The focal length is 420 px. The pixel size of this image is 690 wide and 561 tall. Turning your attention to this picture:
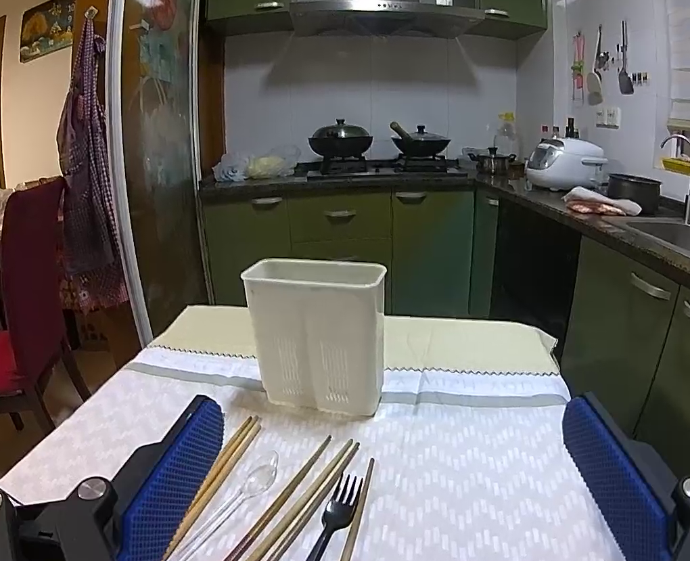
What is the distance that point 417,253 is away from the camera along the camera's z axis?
1.986 metres

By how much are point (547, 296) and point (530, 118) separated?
1331 mm

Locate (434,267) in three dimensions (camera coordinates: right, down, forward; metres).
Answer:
(0.440, -0.064, 2.018)

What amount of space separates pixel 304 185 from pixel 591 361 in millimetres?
1378

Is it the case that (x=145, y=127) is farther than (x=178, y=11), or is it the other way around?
(x=178, y=11)

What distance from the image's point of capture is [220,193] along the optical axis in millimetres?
1850

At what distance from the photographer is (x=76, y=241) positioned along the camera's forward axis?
4.134ft

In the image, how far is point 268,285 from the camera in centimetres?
41.2

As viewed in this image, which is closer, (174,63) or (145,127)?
(145,127)

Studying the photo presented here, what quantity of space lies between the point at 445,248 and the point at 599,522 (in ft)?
5.824

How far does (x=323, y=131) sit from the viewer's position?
1981 millimetres

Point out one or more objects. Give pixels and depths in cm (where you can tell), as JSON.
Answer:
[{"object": "chopsticks", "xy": [283, 523], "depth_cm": 30.7}, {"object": "clear spoon", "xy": [229, 508]}, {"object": "red chair", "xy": [19, 312]}, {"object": "black plastic fork", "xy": [317, 549], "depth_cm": 27.9}]

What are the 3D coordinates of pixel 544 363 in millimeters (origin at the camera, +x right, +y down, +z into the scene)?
(271, 113, 514)

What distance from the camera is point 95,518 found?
0.060 meters

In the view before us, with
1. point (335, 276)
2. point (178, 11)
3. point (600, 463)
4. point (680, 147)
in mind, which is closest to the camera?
point (600, 463)

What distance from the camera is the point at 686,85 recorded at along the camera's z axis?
1.039 m

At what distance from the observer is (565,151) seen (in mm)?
1394

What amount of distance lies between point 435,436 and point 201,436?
0.352 m
